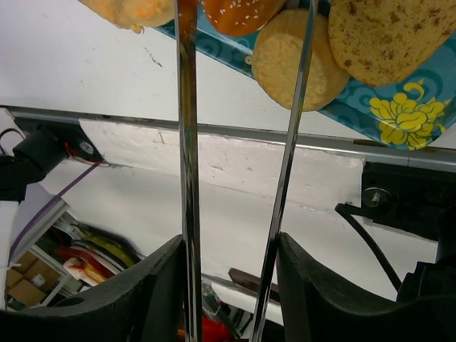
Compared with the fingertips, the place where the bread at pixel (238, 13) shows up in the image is higher.
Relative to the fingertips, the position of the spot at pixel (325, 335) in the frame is lower.
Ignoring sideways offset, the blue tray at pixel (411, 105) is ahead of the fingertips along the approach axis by 10.7 cm.
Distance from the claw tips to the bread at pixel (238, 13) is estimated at 12.7 cm.
